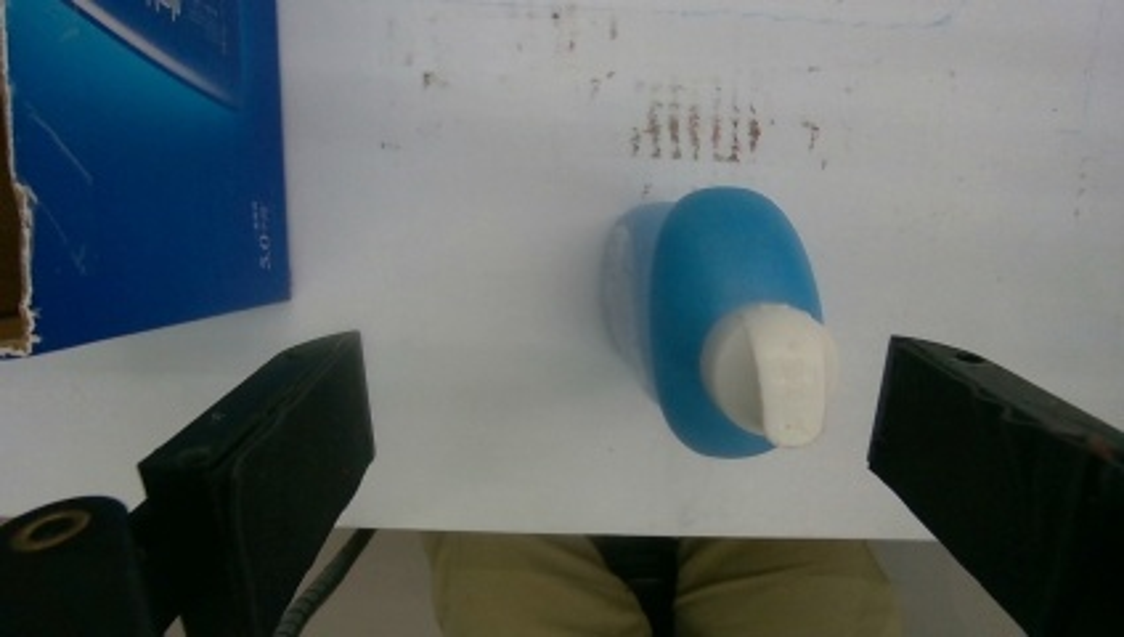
<question>5.7 cm of clearance, enough for the white cap? Format: JSON</question>
<answer>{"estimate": true}</answer>
<question>Depth estimate for the white cap, please. I need it in centimetres. Format: JSON</question>
<answer>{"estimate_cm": 13.6}</answer>
<question>Between the box at (141,189) and the blue bottle at (725,341), what's closest to the camera? Format: JSON</question>
<answer>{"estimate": "blue bottle"}</answer>
